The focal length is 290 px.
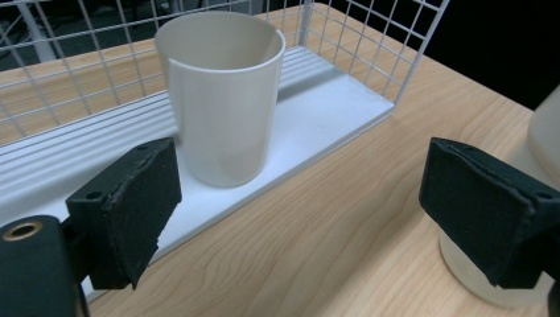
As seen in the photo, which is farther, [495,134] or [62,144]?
[495,134]

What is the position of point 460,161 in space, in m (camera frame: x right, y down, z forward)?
(0.050, 0.001, 0.080)

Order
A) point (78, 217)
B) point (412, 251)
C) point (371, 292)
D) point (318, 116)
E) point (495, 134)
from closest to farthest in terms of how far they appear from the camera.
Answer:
point (78, 217) < point (371, 292) < point (412, 251) < point (318, 116) < point (495, 134)

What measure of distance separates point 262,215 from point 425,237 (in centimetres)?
13.2

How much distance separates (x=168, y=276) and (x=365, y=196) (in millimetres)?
165

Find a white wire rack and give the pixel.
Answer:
[344,99]

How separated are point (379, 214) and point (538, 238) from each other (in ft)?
0.58

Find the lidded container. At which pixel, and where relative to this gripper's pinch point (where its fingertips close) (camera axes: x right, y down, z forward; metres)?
(547, 139), offset (0.117, -0.011, 0.023)

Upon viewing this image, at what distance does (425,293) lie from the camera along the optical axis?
19.8 centimetres

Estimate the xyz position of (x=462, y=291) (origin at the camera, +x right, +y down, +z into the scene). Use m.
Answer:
(0.130, 0.094, 0.202)

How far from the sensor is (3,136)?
23.8 cm

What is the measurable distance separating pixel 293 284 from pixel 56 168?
19.5 centimetres

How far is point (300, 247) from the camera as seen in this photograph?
209 mm

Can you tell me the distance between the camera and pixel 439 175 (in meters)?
0.09

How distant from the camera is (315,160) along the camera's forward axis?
0.863 ft

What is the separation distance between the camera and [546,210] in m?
0.06

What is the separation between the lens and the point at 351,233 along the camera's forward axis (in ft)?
0.73

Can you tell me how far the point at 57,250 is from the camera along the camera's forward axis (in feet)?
0.18

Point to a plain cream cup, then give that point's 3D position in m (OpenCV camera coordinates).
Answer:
[221, 99], at (-0.031, -0.031, 0.150)

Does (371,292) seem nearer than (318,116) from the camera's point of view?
Yes
